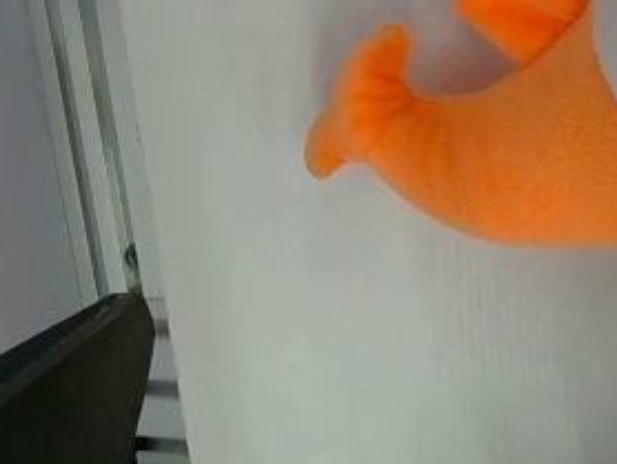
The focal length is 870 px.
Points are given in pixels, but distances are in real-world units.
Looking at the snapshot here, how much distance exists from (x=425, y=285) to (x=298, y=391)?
75mm

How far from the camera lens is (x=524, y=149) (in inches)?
9.63

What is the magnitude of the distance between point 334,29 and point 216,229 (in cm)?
9.6

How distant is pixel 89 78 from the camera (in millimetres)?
379

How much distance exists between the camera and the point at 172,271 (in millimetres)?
367

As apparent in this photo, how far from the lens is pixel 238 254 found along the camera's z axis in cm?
35.3

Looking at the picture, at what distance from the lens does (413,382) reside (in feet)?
1.117

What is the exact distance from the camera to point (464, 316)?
1.063 feet

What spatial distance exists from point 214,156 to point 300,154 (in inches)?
1.45

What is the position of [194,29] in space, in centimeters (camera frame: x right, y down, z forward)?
(-4.3, -7.7, 33.2)

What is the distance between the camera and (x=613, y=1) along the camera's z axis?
0.687ft

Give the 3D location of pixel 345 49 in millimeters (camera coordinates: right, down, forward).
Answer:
(14, -66, 311)

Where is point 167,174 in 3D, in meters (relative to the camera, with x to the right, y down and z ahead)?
(-0.056, -0.024, 0.355)

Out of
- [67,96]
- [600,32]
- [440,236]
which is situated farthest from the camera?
[67,96]

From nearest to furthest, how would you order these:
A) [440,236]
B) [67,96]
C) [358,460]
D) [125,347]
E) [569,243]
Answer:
[125,347], [569,243], [440,236], [358,460], [67,96]

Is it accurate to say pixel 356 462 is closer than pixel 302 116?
No

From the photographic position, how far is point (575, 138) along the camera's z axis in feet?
0.759

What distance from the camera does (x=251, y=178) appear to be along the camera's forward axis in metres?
0.341

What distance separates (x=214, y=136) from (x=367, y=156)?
0.274ft

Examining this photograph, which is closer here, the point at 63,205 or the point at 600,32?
the point at 600,32

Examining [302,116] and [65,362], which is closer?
[65,362]

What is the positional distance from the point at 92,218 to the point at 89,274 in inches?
1.10

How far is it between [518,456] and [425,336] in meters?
0.059
